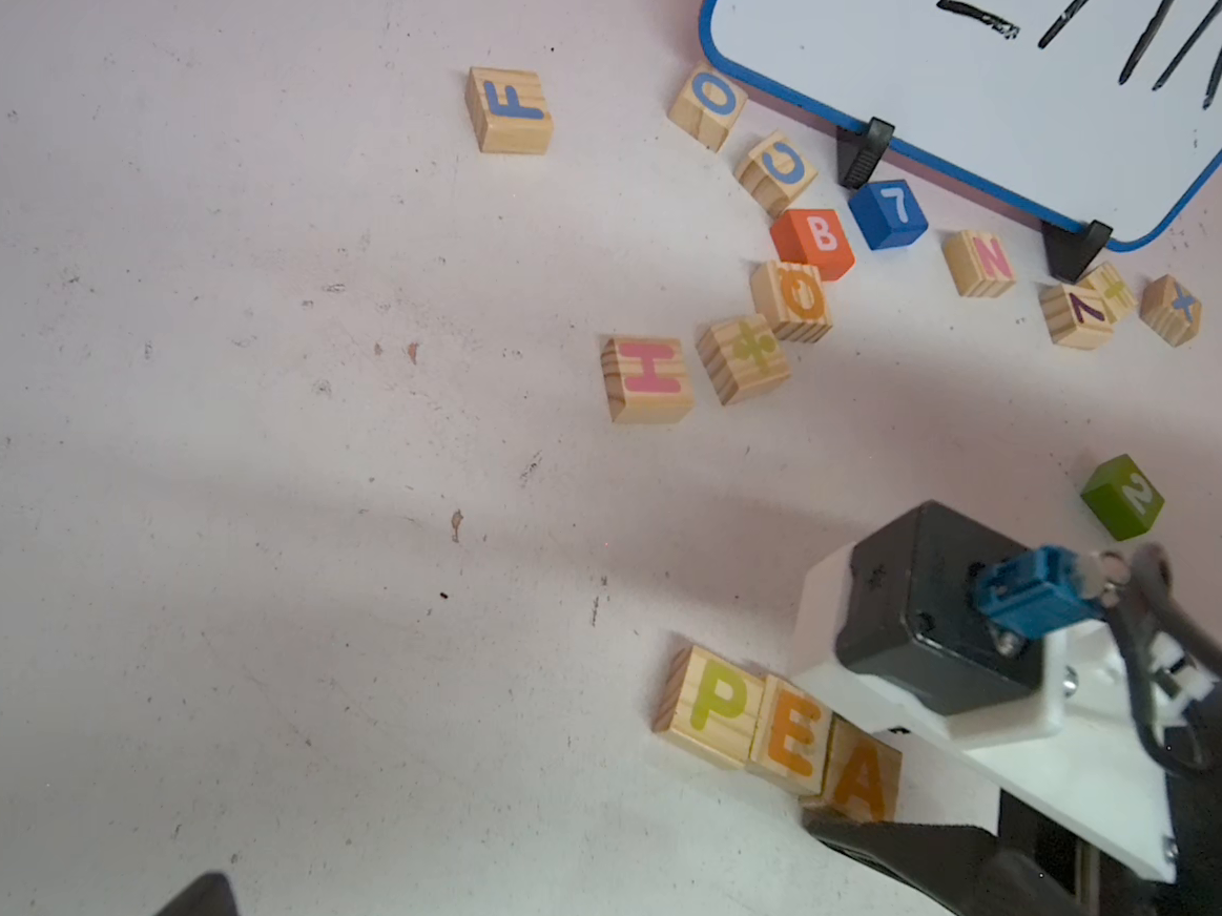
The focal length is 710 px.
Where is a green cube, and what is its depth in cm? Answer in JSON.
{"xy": [1124, 497], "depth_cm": 34.7}
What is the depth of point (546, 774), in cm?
22.5
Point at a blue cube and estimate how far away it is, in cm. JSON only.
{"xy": [886, 208], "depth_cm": 35.6}
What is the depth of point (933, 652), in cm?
14.0
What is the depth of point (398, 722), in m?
0.215
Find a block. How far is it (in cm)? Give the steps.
Location: (508, 99)
Endpoints: (469, 110), (547, 110)
Apparent size = 547 - 469 = 78 px
Real size ~ 3.3 cm
Depth = focal length * real size / apparent size = 710 * 3.3 / 78 = 30.0 cm
